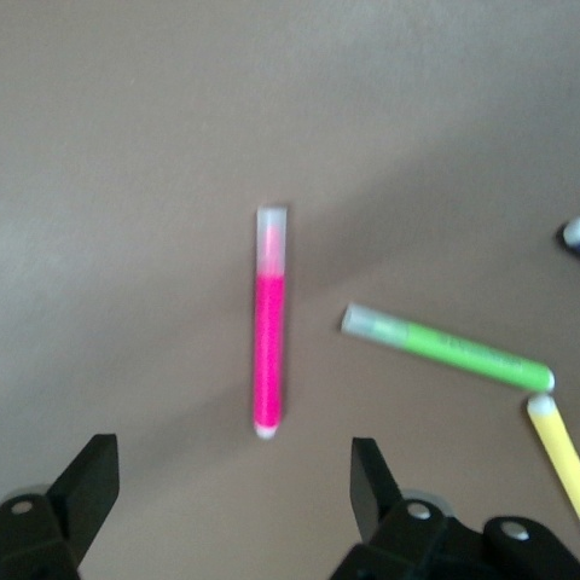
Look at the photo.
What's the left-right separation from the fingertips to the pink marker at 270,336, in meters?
right by 0.014 meters
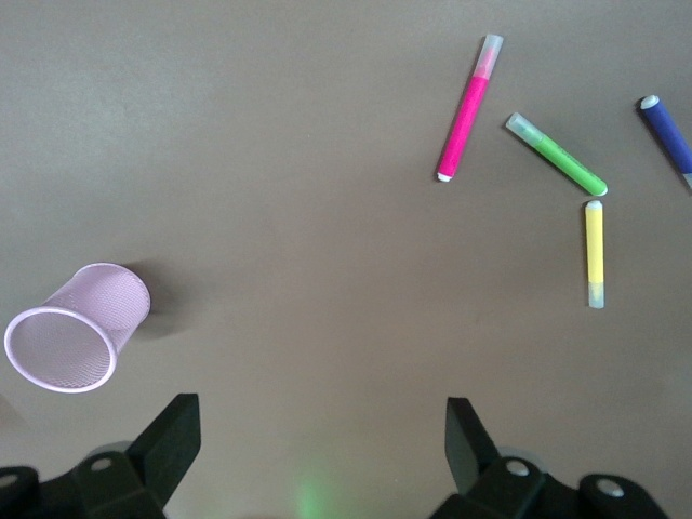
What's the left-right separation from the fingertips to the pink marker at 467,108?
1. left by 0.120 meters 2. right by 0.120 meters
2
